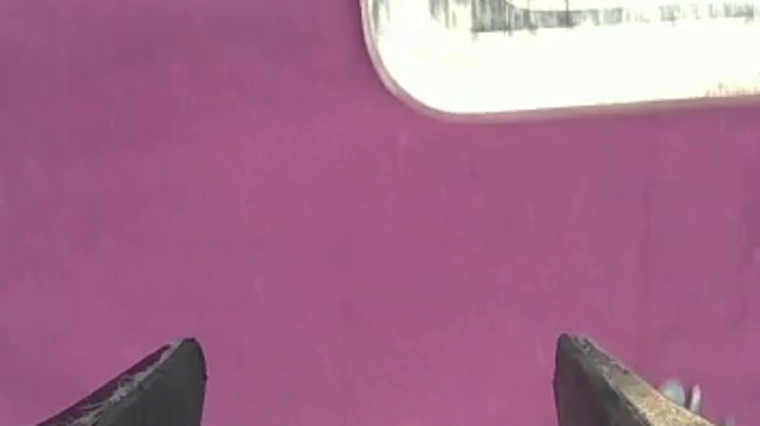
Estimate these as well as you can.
After going 250 mm forward, am I still short of the tray at <392, 50>?
No.
